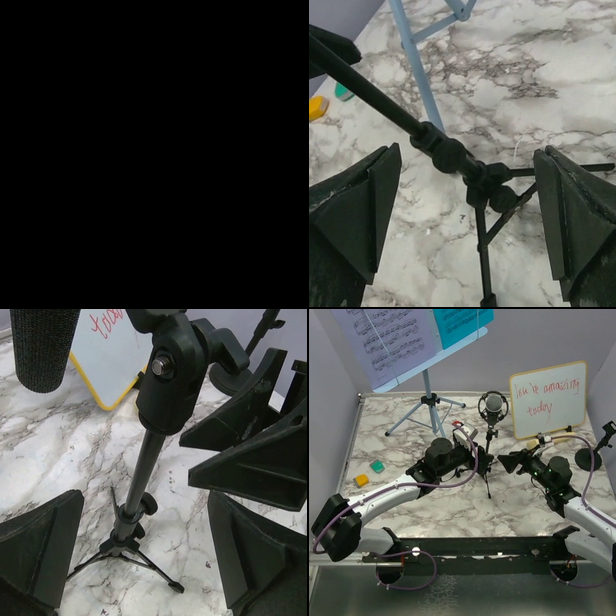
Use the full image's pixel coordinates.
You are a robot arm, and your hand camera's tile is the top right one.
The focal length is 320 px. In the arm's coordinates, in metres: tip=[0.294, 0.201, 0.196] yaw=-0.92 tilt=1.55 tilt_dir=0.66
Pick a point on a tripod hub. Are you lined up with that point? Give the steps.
Tripod hub: pixel (491, 179)
Spot straight below the gripper: (579, 251)
Error right in the image ~ -0.035 m
Error up in the image ~ 0.035 m
Image right, in the arm's axes = (cos(yaw), sin(yaw)) = (cos(-0.92), sin(-0.92)) = (0.606, -0.796)
Image up, in the arm's axes = (-sin(yaw), cos(yaw)) = (0.796, 0.606)
Move = error right * image right + error up * image up = -0.035 * (0.606, -0.796) + 0.035 * (0.796, 0.606) = (0.007, 0.049) m
Target = tip + move = (0.294, 0.201) + (0.007, 0.049) = (0.301, 0.250) m
Distance to move = sqrt(0.007**2 + 0.049**2) = 0.049 m
Lined up (within 0.02 m)? 0.049 >= 0.02, so no
